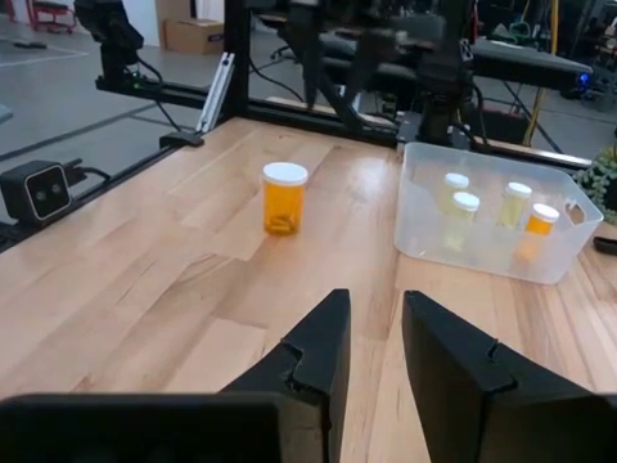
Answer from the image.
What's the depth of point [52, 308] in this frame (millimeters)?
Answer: 323
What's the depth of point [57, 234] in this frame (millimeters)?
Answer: 402
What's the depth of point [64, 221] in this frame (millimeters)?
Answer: 422
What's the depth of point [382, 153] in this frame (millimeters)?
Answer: 693
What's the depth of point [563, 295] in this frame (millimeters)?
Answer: 397
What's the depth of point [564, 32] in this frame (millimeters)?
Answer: 3851
